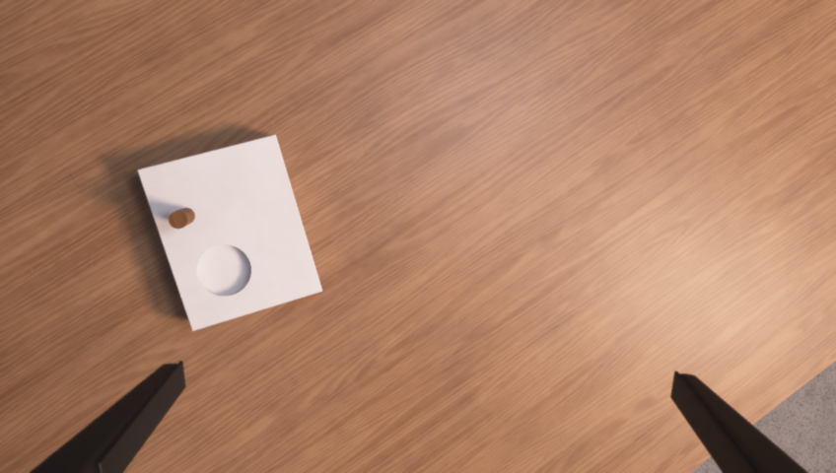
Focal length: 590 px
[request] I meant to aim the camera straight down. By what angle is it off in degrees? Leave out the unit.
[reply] 14
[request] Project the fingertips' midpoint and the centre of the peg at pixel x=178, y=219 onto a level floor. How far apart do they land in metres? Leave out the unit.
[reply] 0.10
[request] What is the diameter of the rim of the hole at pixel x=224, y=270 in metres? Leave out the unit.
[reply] 0.04
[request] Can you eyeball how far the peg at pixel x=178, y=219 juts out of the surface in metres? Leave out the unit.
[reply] 0.03
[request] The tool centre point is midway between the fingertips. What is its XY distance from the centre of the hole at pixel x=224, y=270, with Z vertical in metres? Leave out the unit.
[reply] 0.08
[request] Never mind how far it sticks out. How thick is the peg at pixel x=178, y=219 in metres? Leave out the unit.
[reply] 0.01
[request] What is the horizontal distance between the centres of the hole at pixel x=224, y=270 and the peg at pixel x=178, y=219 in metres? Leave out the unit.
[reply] 0.05
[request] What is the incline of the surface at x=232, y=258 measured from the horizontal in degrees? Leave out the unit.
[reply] 0
